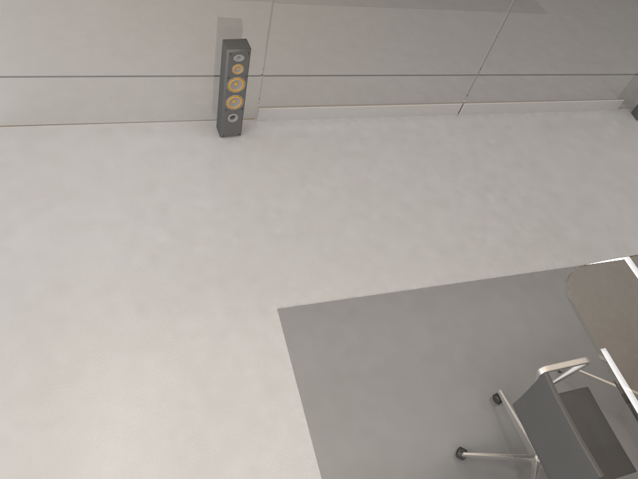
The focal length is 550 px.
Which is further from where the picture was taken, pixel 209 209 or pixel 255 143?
pixel 255 143

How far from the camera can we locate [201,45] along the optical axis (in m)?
3.45

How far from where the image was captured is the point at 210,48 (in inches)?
137

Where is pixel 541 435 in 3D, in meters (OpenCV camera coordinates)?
(0.96, 0.84, 2.38)

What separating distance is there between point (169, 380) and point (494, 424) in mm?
1719

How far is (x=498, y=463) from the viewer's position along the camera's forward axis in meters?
2.83

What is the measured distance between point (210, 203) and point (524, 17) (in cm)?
259

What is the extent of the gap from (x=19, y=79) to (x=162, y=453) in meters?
2.34

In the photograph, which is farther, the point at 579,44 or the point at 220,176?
the point at 579,44

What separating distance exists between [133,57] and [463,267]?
2.46 metres

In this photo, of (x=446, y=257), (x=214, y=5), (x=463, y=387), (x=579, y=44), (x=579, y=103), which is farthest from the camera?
(x=579, y=103)

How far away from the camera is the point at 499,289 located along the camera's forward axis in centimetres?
353

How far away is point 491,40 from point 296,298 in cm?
243

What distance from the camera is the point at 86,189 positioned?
336 cm

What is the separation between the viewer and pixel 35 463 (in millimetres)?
2413

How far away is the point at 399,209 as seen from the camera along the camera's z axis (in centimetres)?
379

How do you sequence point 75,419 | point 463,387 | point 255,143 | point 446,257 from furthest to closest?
point 255,143
point 446,257
point 463,387
point 75,419

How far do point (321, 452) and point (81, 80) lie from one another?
2.61m

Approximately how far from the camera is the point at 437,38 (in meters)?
3.90

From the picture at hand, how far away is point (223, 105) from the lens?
365cm

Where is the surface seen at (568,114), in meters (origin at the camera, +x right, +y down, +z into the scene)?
(2.23, -1.11, 4.93)

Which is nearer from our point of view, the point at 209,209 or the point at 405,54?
the point at 209,209

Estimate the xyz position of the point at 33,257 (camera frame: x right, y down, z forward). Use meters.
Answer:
(-1.56, 0.10, 3.01)
